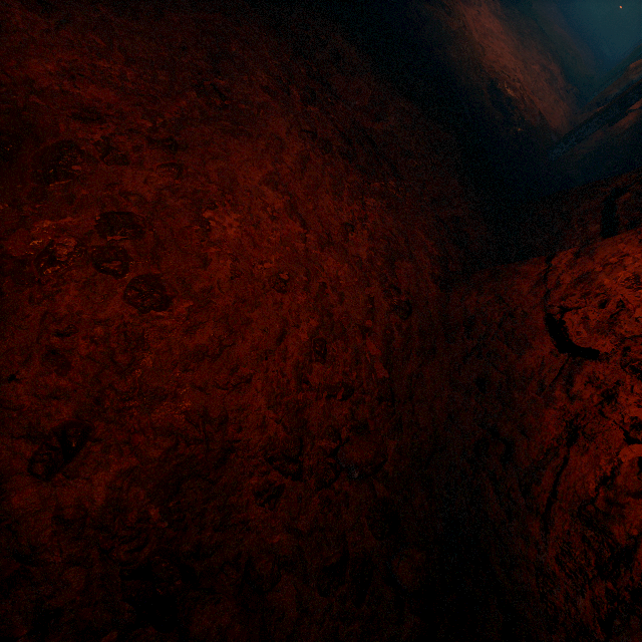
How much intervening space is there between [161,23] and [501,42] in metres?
8.26

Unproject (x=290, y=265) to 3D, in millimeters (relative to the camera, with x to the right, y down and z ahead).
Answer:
(-215, -391, 2252)

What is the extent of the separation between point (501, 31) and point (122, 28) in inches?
354

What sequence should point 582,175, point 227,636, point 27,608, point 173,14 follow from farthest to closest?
point 582,175, point 173,14, point 227,636, point 27,608

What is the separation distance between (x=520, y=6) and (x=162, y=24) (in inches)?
509

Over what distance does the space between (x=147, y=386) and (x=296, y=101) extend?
280cm

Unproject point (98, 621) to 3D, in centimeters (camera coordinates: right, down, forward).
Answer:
(-84, 114, 122)

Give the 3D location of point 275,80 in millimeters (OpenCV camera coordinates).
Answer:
(-417, -2194, 2932)

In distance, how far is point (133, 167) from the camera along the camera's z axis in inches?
75.4

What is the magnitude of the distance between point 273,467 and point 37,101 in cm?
246

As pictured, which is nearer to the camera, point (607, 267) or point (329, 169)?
point (607, 267)

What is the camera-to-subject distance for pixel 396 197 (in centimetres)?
313

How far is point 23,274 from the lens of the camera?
1461 millimetres

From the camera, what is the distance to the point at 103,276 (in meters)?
1.57

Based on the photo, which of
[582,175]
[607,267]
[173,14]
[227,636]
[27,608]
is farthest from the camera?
[582,175]

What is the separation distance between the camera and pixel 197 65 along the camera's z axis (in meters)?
2.55

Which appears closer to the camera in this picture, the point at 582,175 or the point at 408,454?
the point at 408,454

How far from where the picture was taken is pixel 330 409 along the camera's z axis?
1.99m

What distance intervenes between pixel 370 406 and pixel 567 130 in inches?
339

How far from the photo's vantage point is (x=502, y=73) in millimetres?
6090

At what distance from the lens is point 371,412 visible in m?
2.14

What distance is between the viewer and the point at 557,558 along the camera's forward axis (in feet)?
4.69

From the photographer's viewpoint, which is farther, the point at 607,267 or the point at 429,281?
the point at 429,281
